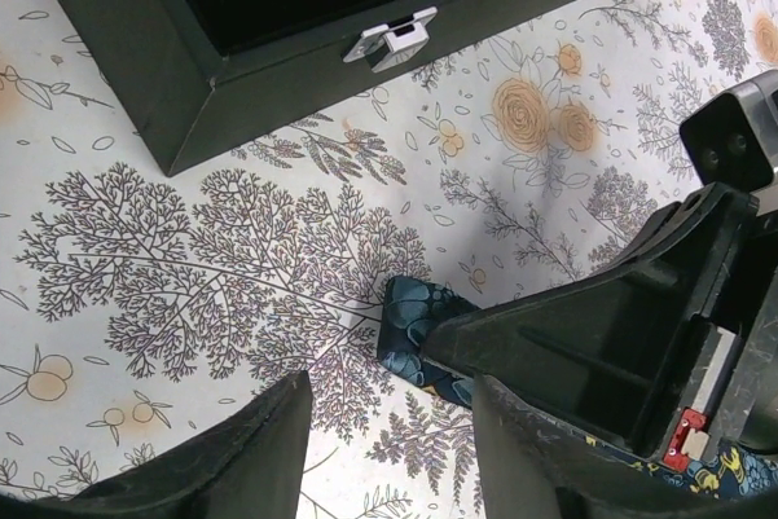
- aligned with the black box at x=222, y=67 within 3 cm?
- No.
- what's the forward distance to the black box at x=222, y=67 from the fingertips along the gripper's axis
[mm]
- 52 mm more.
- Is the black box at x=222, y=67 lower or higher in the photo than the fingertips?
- The black box at x=222, y=67 is higher in the photo.
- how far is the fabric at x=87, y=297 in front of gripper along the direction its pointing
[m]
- 0.042 m forward.
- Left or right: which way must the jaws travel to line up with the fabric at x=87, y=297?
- Easy: left.
